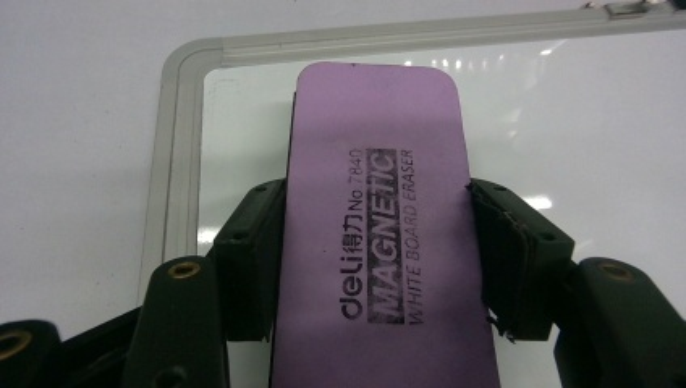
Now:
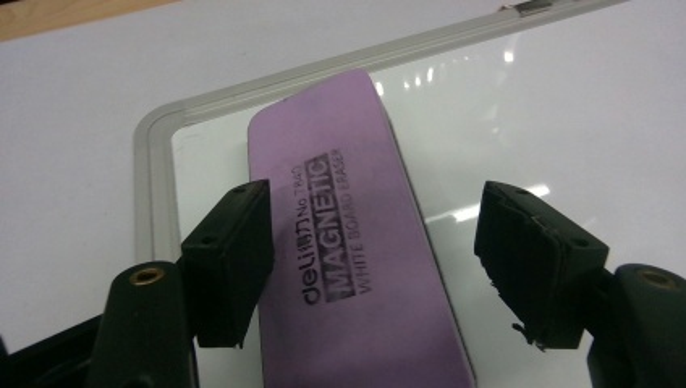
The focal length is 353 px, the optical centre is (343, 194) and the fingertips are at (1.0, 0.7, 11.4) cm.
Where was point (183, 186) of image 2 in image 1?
[210, 134]
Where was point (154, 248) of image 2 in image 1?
[169, 196]
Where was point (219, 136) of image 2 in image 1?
[257, 86]
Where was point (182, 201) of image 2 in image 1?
[206, 150]
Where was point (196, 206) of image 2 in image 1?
[222, 157]
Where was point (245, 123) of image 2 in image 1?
[290, 78]
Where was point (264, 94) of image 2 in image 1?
[313, 49]
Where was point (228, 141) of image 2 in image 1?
[267, 94]
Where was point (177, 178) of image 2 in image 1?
[205, 124]
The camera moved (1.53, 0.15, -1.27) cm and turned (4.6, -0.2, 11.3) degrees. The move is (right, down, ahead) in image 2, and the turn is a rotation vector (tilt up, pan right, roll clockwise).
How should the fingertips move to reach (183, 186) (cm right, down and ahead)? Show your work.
Same point in image 1: (210, 134)
Lens distortion: small
Without the rotation = (210, 134) rotated by (-4.6, 0.2, -11.3) degrees = (206, 189)
Parallax in x = 206 - 183 = 23 px
Pixels from centre = 206 - 343 = -137 px
Depth = (focal length * move right - pixels from centre * move ahead) / parallax = (353 * 1.53 - (-137) * (-1.27)) / 23 = (540.09 - 173.99) / 23 = 366.1 / 23 = 15.9 cm
Right of the camera = (x - centre x) * depth / focal length = (183 - 343) * 15.9 / 353 = -7.2 cm
Down from the camera = (y - centre y) * depth / focal length = (186 - 194) * 15.9 / 353 = -0.4 cm
Offset = (right, down, depth) - fingertips = (-7.2, -0.4, 15.9) - (1.0, 0.7, 11.4) = (-8.2, -1.1, 4.5) cm
Is that point where the fingertips would close? no
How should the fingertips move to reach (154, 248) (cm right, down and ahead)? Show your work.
Same point in image 1: (169, 196)
Lens distortion: small
Without the rotation = (169, 196) rotated by (-4.6, 0.2, -11.3) degrees = (176, 258)
Parallax in x = 176 - 154 = 22 px
Pixels from centre = 176 - 343 = -167 px
Depth = (focal length * move right - pixels from centre * move ahead) / parallax = (353 * 1.53 - (-167) * (-1.27)) / 22 = (540.09 - 212.09) / 22 = 328 / 22 = 14.9 cm
Right of the camera = (x - centre x) * depth / focal length = (154 - 343) * 14.9 / 353 = -8.0 cm
Down from the camera = (y - centre y) * depth / focal length = (248 - 194) * 14.9 / 353 = 2.3 cm
Offset = (right, down, depth) - fingertips = (-8.0, 2.3, 14.9) - (1.0, 0.7, 11.4) = (-9.0, 1.6, 3.5) cm
Is that point where the fingertips would close? no
